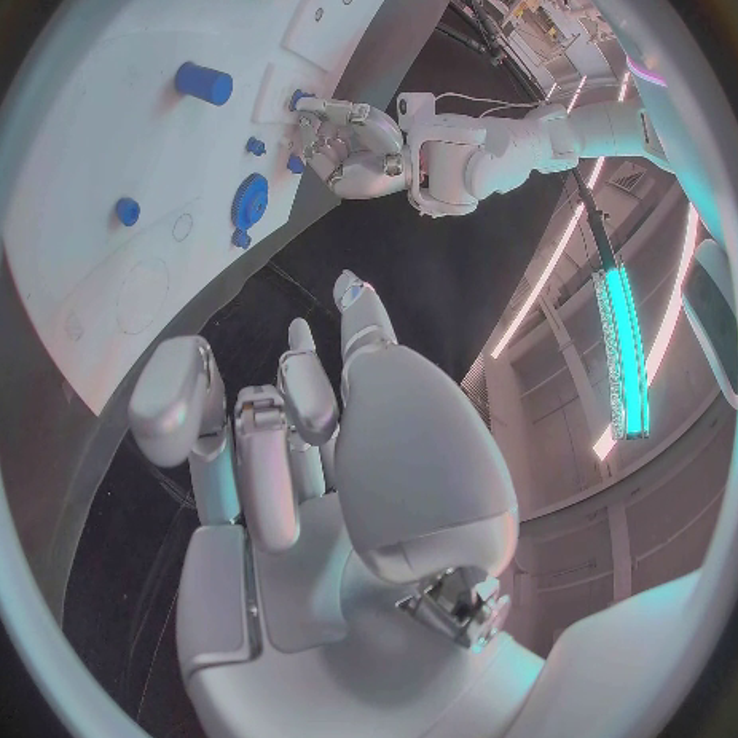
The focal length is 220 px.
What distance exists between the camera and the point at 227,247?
22.9cm

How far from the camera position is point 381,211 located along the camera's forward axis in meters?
0.872

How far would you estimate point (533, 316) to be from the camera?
2630 mm

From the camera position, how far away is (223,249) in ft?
0.733

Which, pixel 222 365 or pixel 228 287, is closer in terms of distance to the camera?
pixel 228 287

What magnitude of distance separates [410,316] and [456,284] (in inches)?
11.68

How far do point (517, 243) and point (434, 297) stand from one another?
0.601 meters

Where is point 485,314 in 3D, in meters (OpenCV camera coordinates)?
(0.702, -0.258, 1.170)

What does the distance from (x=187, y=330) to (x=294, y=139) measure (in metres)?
0.259

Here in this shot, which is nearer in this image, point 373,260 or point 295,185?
point 295,185

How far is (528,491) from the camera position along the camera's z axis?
1753 mm

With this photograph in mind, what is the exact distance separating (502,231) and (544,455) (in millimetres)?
2170

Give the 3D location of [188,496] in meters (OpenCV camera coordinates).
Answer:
(-0.554, 0.322, 0.477)

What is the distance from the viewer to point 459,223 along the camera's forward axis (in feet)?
3.083

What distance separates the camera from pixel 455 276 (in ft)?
3.478

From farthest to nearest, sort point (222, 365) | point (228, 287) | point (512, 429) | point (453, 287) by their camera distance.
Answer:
point (512, 429) > point (453, 287) > point (222, 365) > point (228, 287)

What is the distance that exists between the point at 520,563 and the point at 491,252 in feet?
6.185

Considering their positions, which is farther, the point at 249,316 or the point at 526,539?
the point at 526,539

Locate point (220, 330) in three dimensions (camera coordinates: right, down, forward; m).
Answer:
(-0.542, -0.111, 0.668)

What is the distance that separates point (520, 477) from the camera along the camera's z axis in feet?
5.704

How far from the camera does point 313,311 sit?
0.914 m

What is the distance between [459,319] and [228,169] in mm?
1217

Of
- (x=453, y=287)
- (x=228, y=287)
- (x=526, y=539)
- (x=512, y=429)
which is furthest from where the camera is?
(x=512, y=429)
